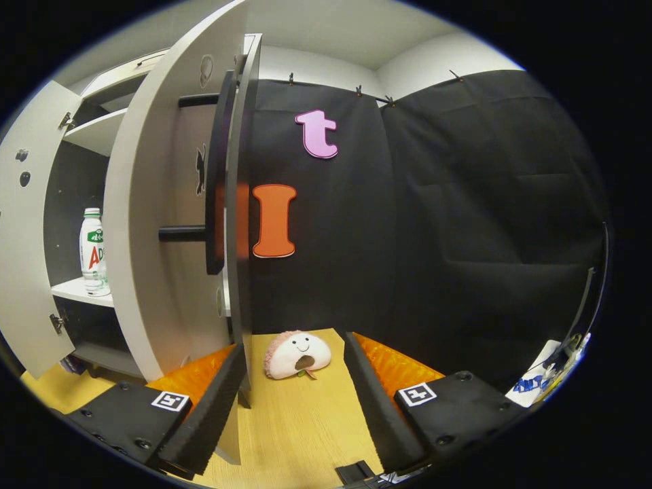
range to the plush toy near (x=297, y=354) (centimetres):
57.1
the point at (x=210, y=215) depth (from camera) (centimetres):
9.9
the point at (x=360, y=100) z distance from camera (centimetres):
100.4
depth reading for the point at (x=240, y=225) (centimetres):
36.5
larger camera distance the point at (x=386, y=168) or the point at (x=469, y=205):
point at (x=386, y=168)
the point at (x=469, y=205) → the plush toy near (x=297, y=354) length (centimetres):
90.7
